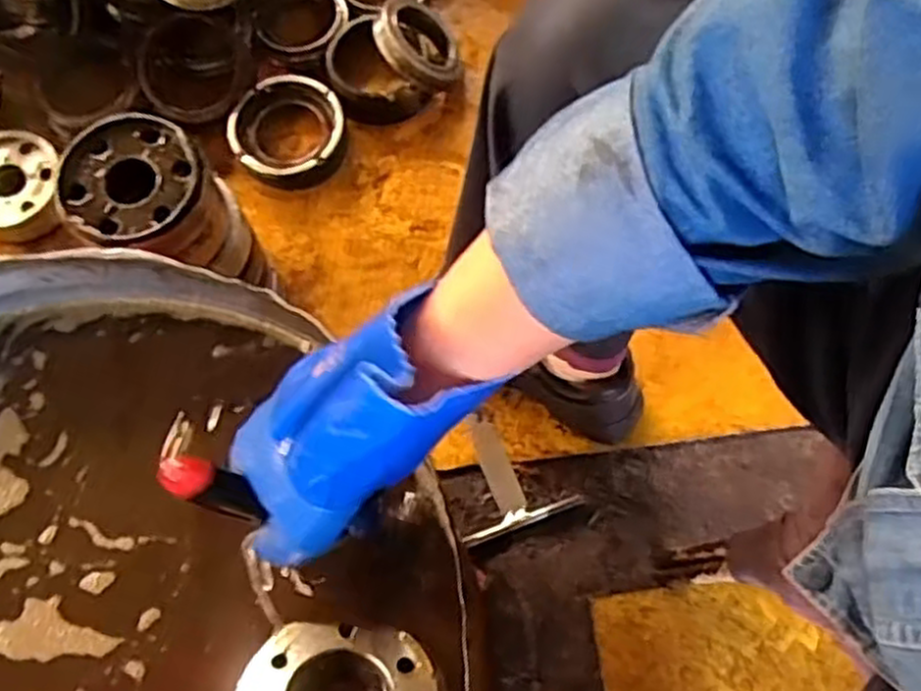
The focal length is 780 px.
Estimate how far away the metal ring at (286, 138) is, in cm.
88.0
